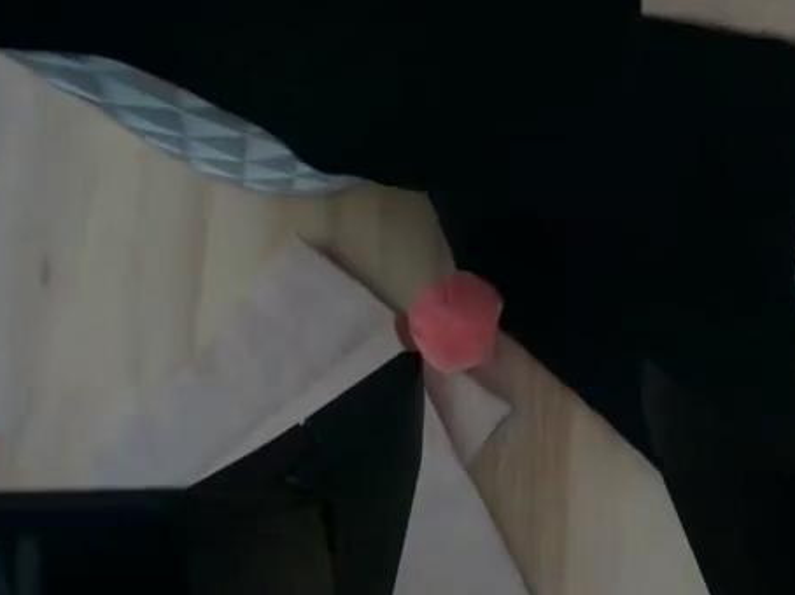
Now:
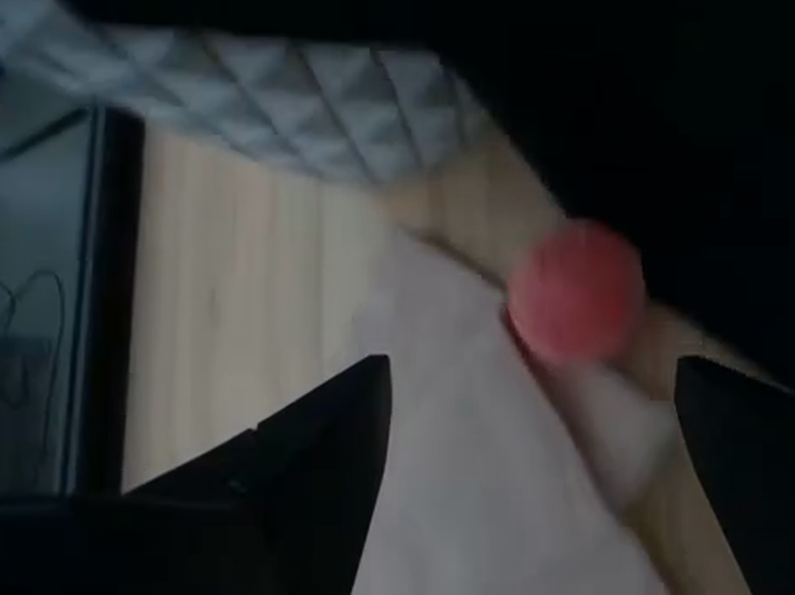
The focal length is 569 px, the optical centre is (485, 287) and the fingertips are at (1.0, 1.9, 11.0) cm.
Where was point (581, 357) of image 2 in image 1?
[457, 367]
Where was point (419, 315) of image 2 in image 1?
[314, 316]
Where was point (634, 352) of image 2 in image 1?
[487, 365]
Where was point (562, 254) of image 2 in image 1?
[464, 300]
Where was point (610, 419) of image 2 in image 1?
[467, 408]
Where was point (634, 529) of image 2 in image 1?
[473, 481]
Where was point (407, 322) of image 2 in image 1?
[300, 320]
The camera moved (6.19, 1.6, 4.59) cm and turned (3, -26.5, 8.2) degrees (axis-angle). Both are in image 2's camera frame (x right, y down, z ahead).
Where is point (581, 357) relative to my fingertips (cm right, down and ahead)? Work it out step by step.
In image 1: (457, 367)
Lens distortion: small
Corrected for the turn = (457, 367) rotated by (-3, 26.5, -8.2) degrees = (751, 390)
Shift in x = 751 - 581 = 170 px
Pixels from centre = 751 - 485 = 266 px
Depth = (focal length · move right - pixels from centre · move ahead) / shift = (569 · 6.19 - 266 · 4.59) / 170 = (3522.11 - 1220.94) / 170 = 2301.17 / 170 = 13.5 cm
Right of the camera = (x - centre x) · depth / focal length = (581 - 485) · 13.5 / 569 = 2.3 cm
Down from the camera = (y - centre y) · depth / focal length = (357 - 287) · 13.5 / 569 = 1.7 cm
From the fingertips = (right, down, depth) - fingertips = (2.3, 1.7, 13.5) - (1.0, 1.9, 11.0) = (1.3, -0.2, 2.5) cm
Would closing now pinch that exact spot? no
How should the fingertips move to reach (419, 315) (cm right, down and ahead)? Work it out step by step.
In image 1: (314, 316)
Lens distortion: small
Corrected for the turn = (314, 316) rotated by (-3, 26.5, -8.2) degrees = (590, 350)
Shift in x = 590 - 419 = 171 px
Pixels from centre = 590 - 485 = 105 px
Depth = (focal length · move right - pixels from centre · move ahead) / shift = (569 · 6.19 - 105 · 4.59) / 171 = (3522.11 - 481.95) / 171 = 3040.16 / 171 = 17.8 cm
Right of the camera = (x - centre x) · depth / focal length = (419 - 485) · 17.8 / 569 = -2.1 cm
Down from the camera = (y - centre y) · depth / focal length = (315 - 287) · 17.8 / 569 = 0.9 cm
From the fingertips = (right, down, depth) - fingertips = (-2.1, 0.9, 17.8) - (1.0, 1.9, 11.0) = (-3.1, -1.0, 6.8) cm
Would closing now pinch that exact spot? no
